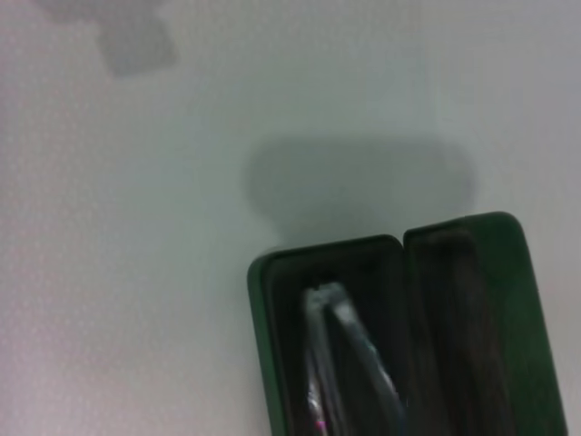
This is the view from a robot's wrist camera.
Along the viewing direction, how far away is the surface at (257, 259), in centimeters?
21.3 cm

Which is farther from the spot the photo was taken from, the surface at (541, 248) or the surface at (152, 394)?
the surface at (541, 248)

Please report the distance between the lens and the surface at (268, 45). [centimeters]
23.3 cm

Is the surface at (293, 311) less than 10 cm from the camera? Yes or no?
no

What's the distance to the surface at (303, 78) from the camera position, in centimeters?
23.6 cm

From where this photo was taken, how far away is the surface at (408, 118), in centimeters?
25.0 cm

